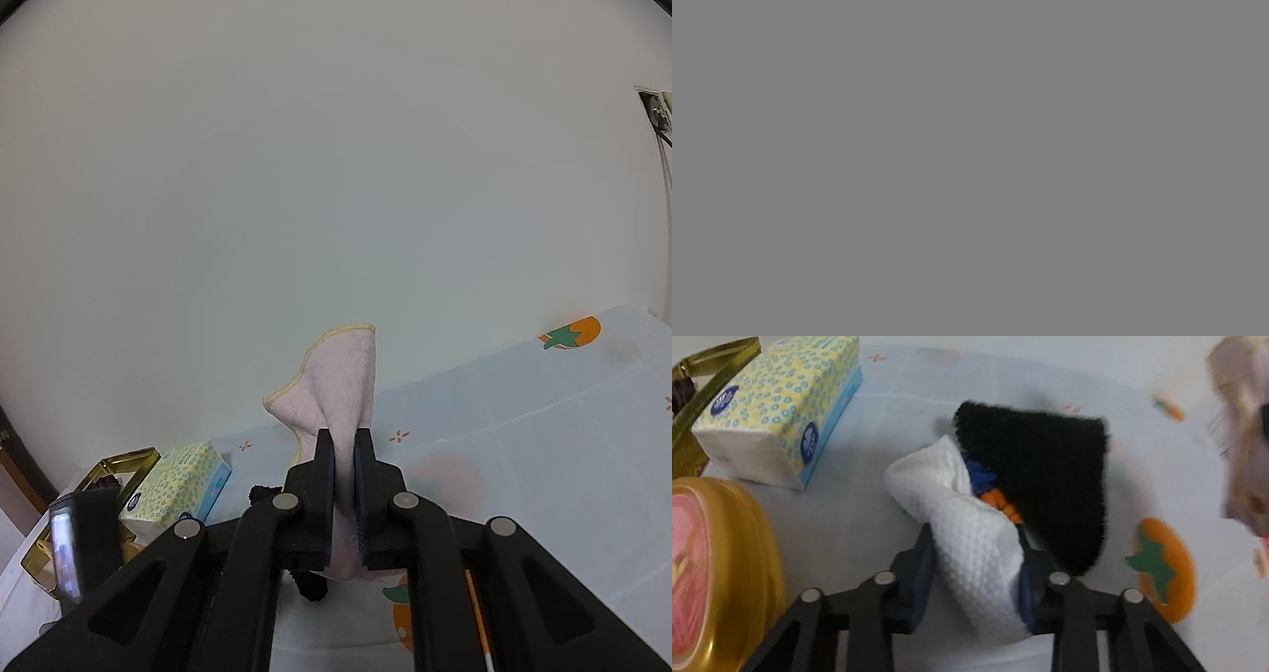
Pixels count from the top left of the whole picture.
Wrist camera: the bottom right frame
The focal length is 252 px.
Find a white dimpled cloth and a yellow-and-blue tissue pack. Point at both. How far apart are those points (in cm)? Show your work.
White dimpled cloth: at (971, 515), depth ~ 9.9 cm
Yellow-and-blue tissue pack: at (781, 405), depth ~ 9.0 cm
Gap in the image plane ~ 10.0 cm
Depth gap = 9.9 - 9.0 = 0.9 cm
Total distance = sqrt(gap in the image plane**2 + depth gap**2) = sqrt(10.0**2 + 0.9**2) = 10.0 cm
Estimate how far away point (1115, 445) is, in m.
0.20
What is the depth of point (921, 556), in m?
0.09
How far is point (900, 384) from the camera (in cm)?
20.2
